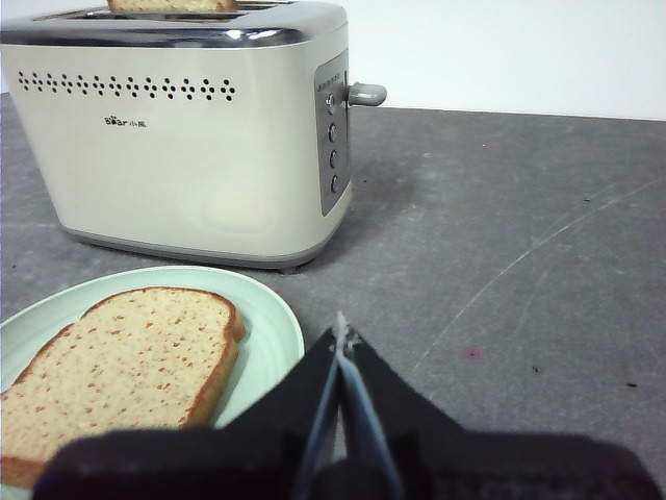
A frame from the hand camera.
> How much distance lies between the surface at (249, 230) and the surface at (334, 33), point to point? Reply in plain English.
A string stretched from the surface at (249, 230) to the surface at (334, 33) would measure 5.9 in.
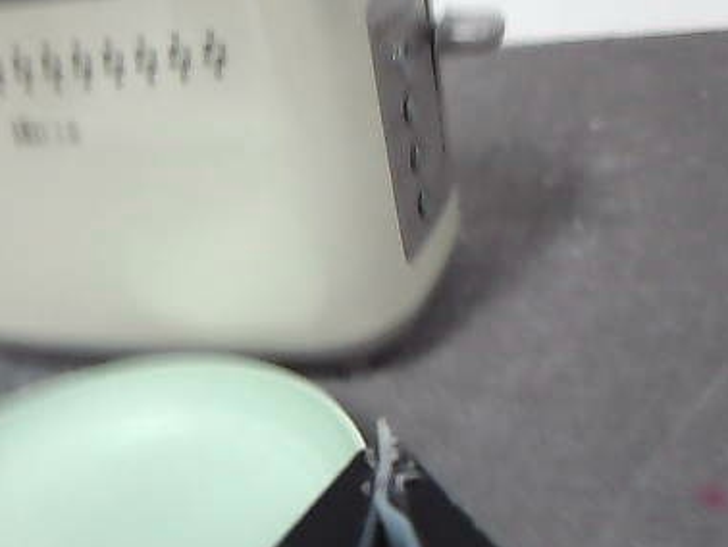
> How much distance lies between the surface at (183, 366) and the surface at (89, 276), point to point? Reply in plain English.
A string stretched from the surface at (183, 366) to the surface at (89, 276) would measure 2.2 in.
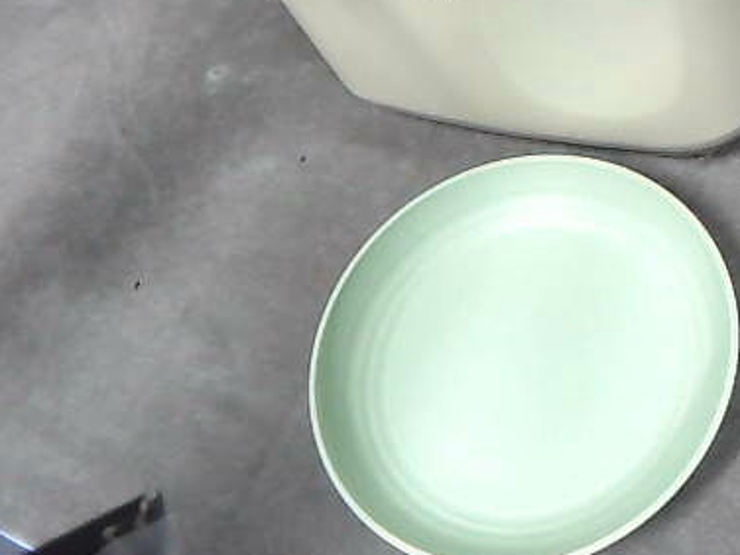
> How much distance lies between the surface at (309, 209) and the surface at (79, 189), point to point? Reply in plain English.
A string stretched from the surface at (309, 209) to the surface at (79, 189) would measure 6.8 in.
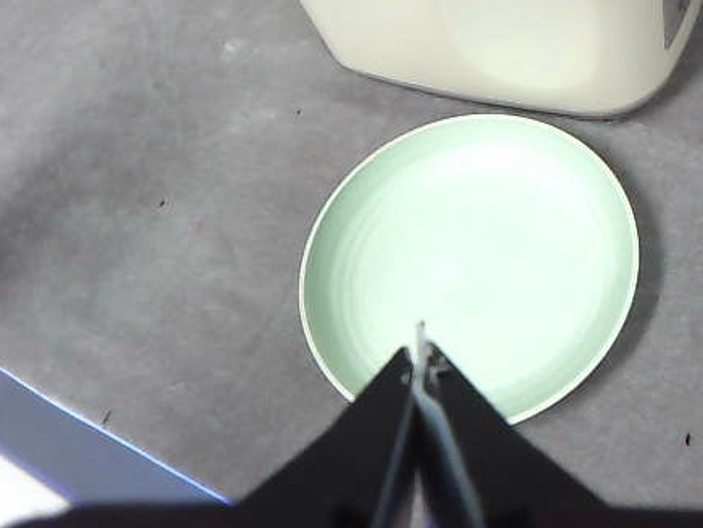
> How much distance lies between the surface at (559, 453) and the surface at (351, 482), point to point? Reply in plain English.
A string stretched from the surface at (559, 453) to the surface at (351, 482) would measure 12.2 in.
